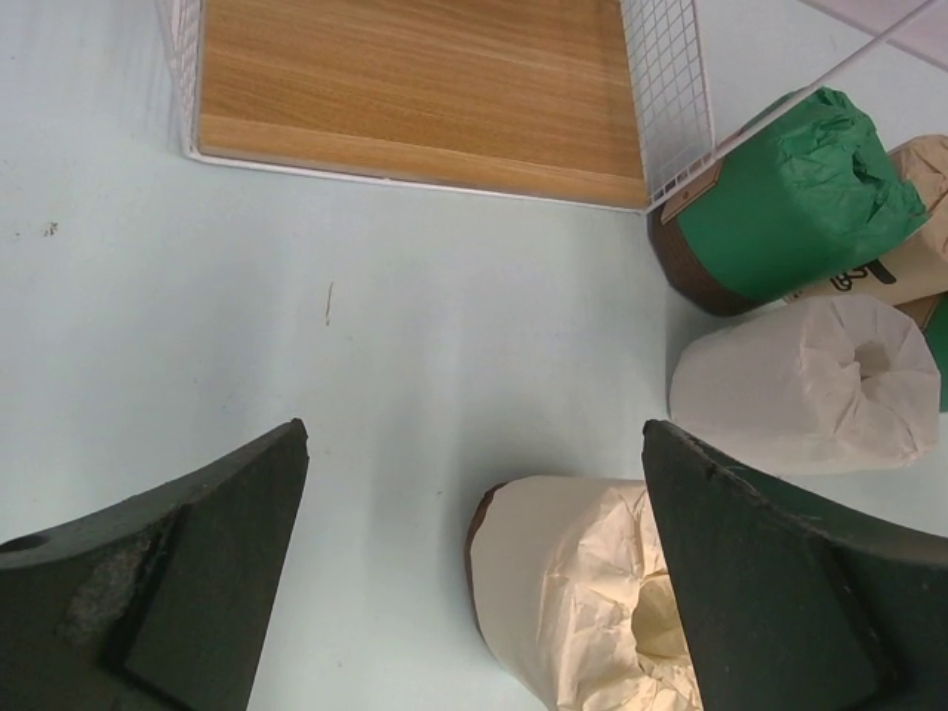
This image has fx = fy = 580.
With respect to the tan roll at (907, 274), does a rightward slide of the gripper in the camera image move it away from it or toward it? Toward it
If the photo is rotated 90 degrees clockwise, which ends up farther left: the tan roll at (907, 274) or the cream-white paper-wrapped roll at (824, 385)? The cream-white paper-wrapped roll
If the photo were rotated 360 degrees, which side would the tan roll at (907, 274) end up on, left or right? Right
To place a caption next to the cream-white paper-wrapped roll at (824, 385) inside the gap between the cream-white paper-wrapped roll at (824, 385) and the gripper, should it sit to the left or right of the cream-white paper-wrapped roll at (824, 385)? Left
